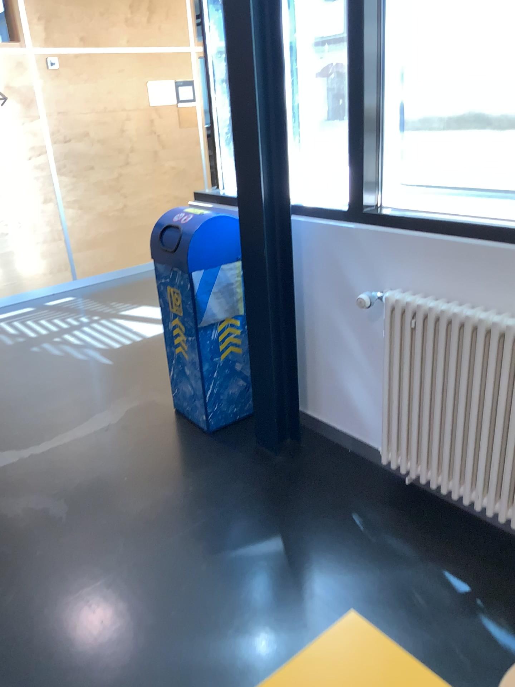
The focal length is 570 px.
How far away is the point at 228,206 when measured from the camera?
293 centimetres

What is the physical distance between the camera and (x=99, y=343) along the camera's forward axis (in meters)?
4.21

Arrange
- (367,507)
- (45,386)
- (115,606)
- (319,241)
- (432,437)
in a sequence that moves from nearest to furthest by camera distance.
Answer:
(115,606) < (432,437) < (367,507) < (319,241) < (45,386)

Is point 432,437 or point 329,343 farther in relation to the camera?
point 329,343

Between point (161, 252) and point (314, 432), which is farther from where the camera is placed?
point (314, 432)

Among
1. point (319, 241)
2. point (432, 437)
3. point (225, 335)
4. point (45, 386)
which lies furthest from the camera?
point (45, 386)

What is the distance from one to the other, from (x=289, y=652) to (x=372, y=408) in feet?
3.52

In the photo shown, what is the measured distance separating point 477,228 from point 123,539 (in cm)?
173

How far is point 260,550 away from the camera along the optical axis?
2121mm

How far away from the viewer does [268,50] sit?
2148 mm

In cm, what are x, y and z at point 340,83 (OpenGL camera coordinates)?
(31, 93, -211)

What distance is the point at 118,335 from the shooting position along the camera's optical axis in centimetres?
435

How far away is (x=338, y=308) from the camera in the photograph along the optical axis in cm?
249

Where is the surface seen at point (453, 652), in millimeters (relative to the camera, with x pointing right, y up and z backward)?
(579, -929, -1680)

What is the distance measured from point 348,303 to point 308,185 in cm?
52

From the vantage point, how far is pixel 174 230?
8.56 feet

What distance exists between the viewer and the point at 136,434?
2945 mm

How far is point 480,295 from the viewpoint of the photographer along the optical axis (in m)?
1.93

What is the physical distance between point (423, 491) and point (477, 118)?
1442 millimetres

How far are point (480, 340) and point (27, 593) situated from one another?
178 cm

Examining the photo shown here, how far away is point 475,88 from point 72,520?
223cm

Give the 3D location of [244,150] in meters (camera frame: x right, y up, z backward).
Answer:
(-0.05, 0.73, -2.26)

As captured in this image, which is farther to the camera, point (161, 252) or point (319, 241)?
point (161, 252)
